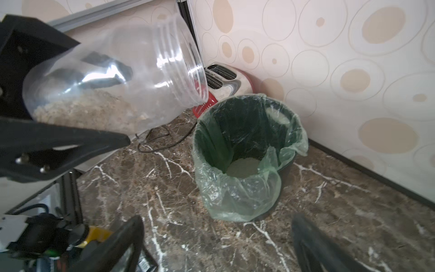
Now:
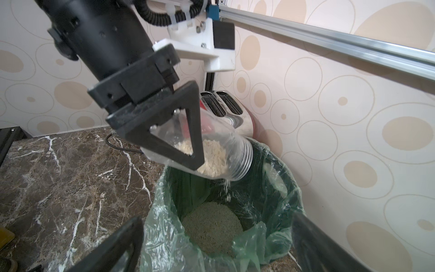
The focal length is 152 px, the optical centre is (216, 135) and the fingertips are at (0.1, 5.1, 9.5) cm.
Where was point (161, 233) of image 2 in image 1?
[208, 179]
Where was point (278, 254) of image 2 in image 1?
[287, 160]
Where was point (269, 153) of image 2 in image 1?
[266, 99]
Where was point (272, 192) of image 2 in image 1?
[279, 127]
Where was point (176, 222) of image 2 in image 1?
[214, 169]
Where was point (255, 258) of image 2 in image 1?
[272, 168]
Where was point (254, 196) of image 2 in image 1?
[268, 138]
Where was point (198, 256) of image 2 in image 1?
[236, 180]
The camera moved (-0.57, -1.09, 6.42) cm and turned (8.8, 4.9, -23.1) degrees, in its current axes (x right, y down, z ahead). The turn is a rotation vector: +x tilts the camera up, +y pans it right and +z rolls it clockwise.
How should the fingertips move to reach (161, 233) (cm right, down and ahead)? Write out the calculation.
Same point in image 1: (208, 179)
Lens distortion: small
Corrected for the turn = (208, 179) rotated by (-8.8, -4.9, 23.1) degrees = (172, 196)
Shift in y = 196 - 233 = -37 px
Pixels from centre = 196 - 135 = 61 px
Depth = (focal length · move down - pixels from centre · move ahead) / shift = (152 · (-1.09) - 61 · 6.42) / (-37) = (-165.68 - 391.62) / (-37) = -557.3 / (-37) = 15.1 cm
Right of the camera ≈ -5.5 cm
Down from the camera ≈ 9.1 cm
Offset = (right, down, depth) - fingertips = (-5.5, 9.1, 15.1) - (0.1, 5.1, 9.5) = (-5.6, 4.0, 5.6) cm
Would the fingertips close on that exact spot? no
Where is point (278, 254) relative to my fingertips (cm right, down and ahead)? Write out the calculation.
Same point in image 1: (287, 160)
Lens distortion: small, but non-square pixels can throw off triangulation
Depth by eye ≈ 15.5 cm
Right of the camera ≈ 6.3 cm
Down from the camera ≈ 11.4 cm
Offset = (right, down, depth) - fingertips = (6.3, 11.4, 15.5) - (0.1, 5.1, 9.5) = (6.2, 6.3, 6.0) cm
Would the fingertips close on that exact spot? no
